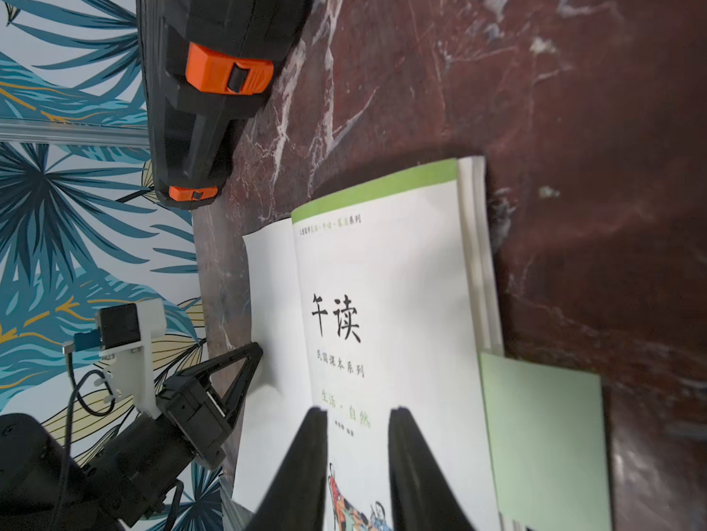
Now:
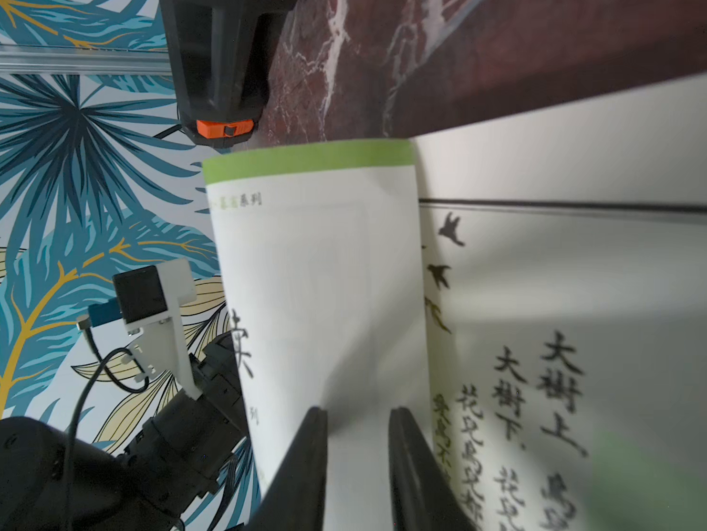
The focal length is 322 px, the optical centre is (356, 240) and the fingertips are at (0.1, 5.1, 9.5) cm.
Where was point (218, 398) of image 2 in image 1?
[177, 414]
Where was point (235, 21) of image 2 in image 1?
[213, 123]
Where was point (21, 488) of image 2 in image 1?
[20, 461]
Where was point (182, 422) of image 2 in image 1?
[142, 439]
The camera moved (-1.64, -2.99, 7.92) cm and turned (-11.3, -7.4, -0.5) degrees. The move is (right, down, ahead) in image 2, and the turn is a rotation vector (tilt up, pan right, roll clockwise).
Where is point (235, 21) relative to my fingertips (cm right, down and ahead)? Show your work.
In image 1: (213, 123)
Lens distortion: small
Without the rotation = (213, 123) rotated by (11.3, 7.4, 0.5) degrees = (251, 51)
Parallax in y = 51 - 21 = 30 px
Pixels from centre = 51 - 240 = -189 px
Depth = (focal length * move down - pixels from centre * move ahead) / parallax = (322 * (-2.99) - (-189) * 7.92) / 30 = (-962.78 - (-1496.88)) / 30 = 534.1 / 30 = 17.8 cm
Right of the camera ~ -6.7 cm
Down from the camera ~ -11.2 cm
From the fingertips = (right, down, depth) - fingertips = (-6.7, -11.2, 17.8) - (0.1, 5.1, 9.5) = (-6.8, -16.3, 8.3) cm
If I closed now, would that point be between the fingertips? no
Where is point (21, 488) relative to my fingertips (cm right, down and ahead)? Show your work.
In image 1: (20, 461)
Lens distortion: small
Without the rotation = (20, 461) rotated by (11.3, 7.4, 0.5) degrees = (121, 358)
Parallax in y = 358 - 488 = -130 px
Pixels from centre = 358 - 240 = 118 px
Depth = (focal length * move down - pixels from centre * move ahead) / parallax = (322 * (-2.99) - 118 * 7.92) / (-130) = (-962.78 - 934.56) / (-130) = -1897.34 / (-130) = 14.6 cm
Right of the camera ~ -15.2 cm
Down from the camera ~ 10.5 cm
From the fingertips = (right, down, depth) - fingertips = (-15.2, 10.5, 14.6) - (0.1, 5.1, 9.5) = (-15.3, 5.4, 5.1) cm
If I closed now, would that point be between the fingertips? no
